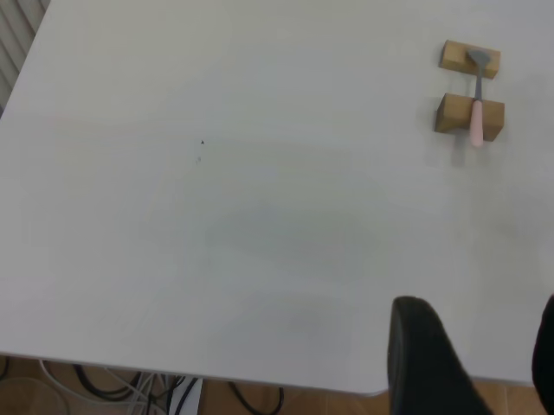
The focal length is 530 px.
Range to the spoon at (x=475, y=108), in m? around 0.533 m
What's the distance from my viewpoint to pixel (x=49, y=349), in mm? around 453 mm
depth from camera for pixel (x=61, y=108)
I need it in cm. around 56.4 cm
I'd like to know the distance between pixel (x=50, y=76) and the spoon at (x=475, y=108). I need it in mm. around 450 mm
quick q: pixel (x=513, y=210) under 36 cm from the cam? nope
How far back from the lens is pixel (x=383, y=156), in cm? around 54.7 cm
